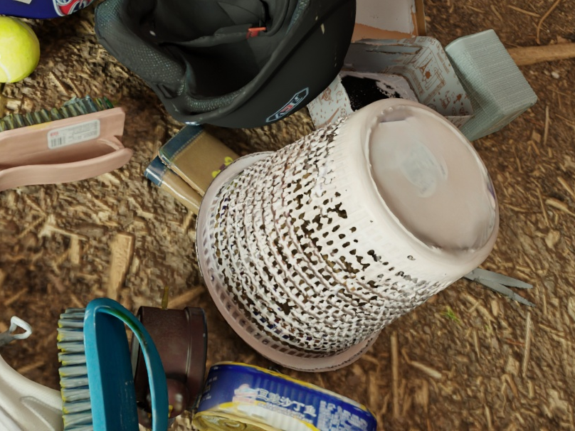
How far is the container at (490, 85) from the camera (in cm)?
84.1
